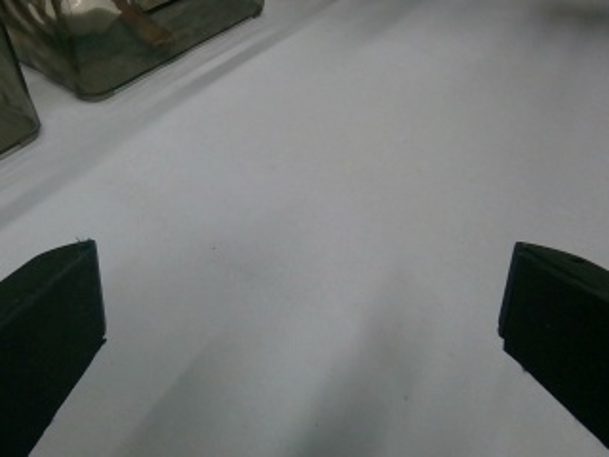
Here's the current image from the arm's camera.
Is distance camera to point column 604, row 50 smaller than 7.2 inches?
No
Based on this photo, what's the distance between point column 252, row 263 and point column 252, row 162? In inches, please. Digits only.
2.2
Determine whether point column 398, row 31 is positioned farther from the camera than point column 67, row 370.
Yes
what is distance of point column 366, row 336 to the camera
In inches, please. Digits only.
5.6
